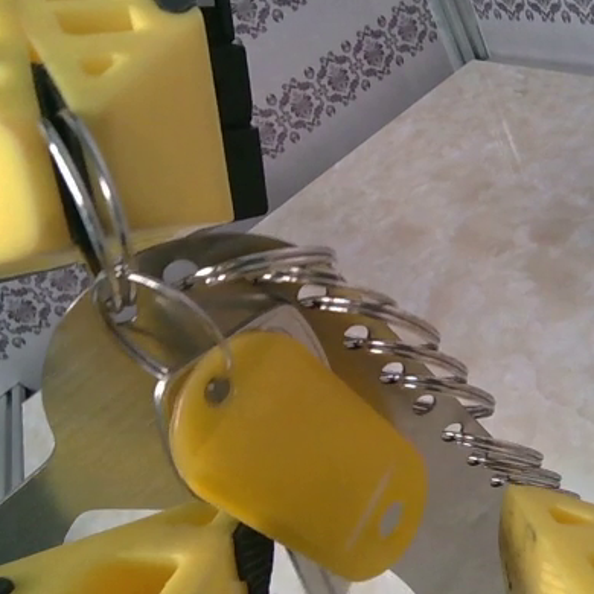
Aligning the fingers with the yellow-headed key, as seen in the wrist camera, takes a vertical move of 1.8 cm up.
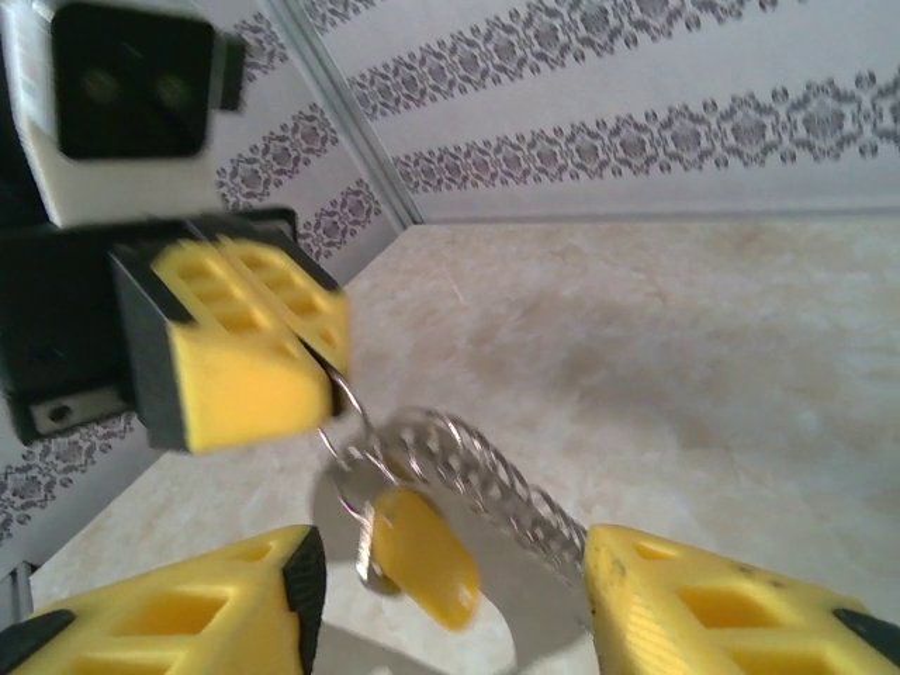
Aligning the fingers with the yellow-headed key at column 422, row 558, as seen in the wrist camera, takes a vertical move of 3.6 cm down.
